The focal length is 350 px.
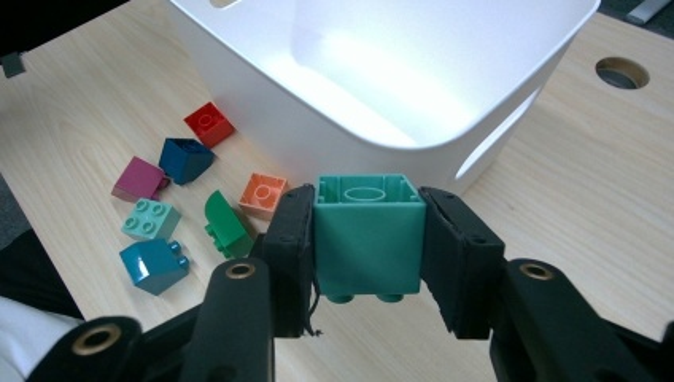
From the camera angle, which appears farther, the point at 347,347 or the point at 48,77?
the point at 48,77

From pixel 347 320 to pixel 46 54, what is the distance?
48.8 centimetres

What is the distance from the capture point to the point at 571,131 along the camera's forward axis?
32.4 cm

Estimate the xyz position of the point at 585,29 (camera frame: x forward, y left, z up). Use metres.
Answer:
(0.396, -0.289, 0.186)

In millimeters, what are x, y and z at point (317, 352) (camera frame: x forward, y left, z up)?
(239, 13, -112)

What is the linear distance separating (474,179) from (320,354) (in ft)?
0.582

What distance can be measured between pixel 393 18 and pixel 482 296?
314mm

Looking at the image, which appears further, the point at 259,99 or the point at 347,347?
the point at 347,347

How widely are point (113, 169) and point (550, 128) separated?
0.421 meters

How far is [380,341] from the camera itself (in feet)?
0.790

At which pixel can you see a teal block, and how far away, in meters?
(366, 233), 0.091 meters

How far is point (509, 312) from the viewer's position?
0.065 m

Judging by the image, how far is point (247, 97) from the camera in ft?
0.736

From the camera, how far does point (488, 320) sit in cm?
7.4

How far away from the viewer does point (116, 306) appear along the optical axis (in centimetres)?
26.4

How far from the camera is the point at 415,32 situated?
1.036 feet

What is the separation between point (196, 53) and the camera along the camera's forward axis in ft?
0.818

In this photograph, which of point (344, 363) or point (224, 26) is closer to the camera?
point (344, 363)
